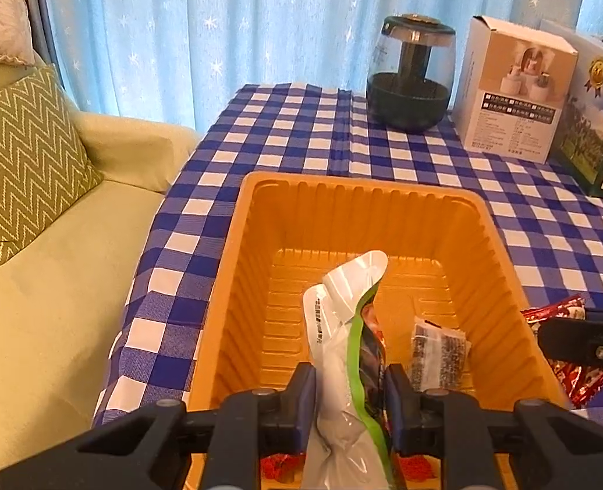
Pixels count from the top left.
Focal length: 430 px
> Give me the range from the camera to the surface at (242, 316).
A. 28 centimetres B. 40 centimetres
A
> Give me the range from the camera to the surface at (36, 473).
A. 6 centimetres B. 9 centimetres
A
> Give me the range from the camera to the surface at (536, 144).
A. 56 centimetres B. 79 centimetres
A
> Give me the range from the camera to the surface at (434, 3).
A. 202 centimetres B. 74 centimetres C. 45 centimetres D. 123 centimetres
B
